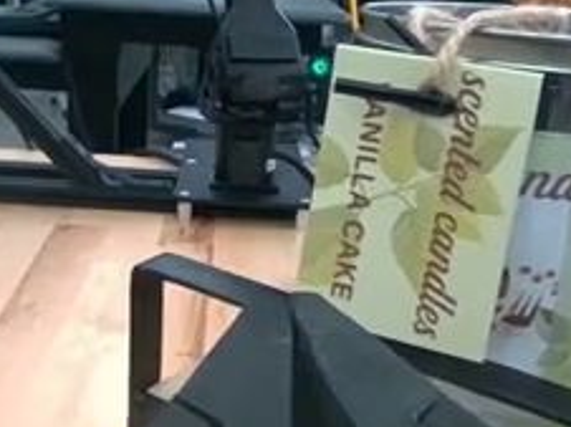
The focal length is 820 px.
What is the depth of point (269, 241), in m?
0.700
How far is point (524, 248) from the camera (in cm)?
14.5
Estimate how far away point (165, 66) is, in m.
1.347
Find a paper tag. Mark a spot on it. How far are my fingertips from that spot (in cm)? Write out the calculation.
Where the fingertips would meet: pixel (288, 328), depth ≈ 10.9 cm
Paper tag: pixel (420, 173), depth ≈ 14.3 cm
Forward = object depth − fingertip depth = 14.3 − 10.9 = 3.4 cm
Right of the fingertips ≈ 2.6 cm
Down from the fingertips ≈ -2.1 cm
Distance = √(forward² + right² + down²) = √(3.4² + 2.6² + (-2.1)²) = 4.8 cm
